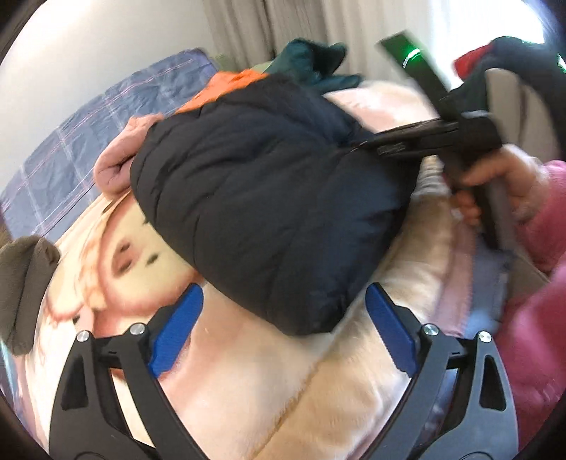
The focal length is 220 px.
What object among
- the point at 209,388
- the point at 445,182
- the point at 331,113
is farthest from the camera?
the point at 331,113

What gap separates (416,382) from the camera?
4.3cm

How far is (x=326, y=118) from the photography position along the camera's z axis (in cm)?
23.5

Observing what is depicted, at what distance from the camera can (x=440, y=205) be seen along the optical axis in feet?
0.605

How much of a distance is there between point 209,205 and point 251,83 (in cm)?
20.4

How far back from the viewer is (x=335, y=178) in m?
0.140

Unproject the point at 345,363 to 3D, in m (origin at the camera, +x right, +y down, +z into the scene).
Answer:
(0.040, 0.088, 0.117)

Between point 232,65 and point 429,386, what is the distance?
5.611 feet

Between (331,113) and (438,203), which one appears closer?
(438,203)

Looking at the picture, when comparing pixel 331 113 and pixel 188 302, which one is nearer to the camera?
pixel 188 302

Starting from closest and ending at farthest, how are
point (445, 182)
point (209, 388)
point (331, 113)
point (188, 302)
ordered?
point (188, 302), point (209, 388), point (445, 182), point (331, 113)

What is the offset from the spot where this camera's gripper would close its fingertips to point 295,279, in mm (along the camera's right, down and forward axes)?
(6, -6, -13)

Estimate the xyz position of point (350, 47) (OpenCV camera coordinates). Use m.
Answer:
(0.355, -0.956, 0.839)

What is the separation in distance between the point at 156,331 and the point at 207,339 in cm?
9.6

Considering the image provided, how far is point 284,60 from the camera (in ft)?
1.389

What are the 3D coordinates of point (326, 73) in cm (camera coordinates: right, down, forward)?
(12.3, -44.9, 51.8)

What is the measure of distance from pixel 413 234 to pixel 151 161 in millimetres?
268

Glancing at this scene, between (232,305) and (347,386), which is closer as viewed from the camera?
(347,386)

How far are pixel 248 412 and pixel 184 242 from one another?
0.134 m

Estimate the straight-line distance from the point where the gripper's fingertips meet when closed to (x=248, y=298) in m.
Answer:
0.025

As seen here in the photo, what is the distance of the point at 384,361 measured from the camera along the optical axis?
0.109 m

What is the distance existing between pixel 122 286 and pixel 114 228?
0.140 metres

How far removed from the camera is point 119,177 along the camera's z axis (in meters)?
0.344

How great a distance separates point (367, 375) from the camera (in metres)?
0.106

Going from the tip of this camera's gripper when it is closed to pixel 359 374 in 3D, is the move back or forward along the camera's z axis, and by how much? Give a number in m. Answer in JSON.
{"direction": "back", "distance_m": 0.022}

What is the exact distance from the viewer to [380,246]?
139mm

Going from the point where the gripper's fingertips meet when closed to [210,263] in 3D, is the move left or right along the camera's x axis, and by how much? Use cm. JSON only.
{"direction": "left", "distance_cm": 5.0}
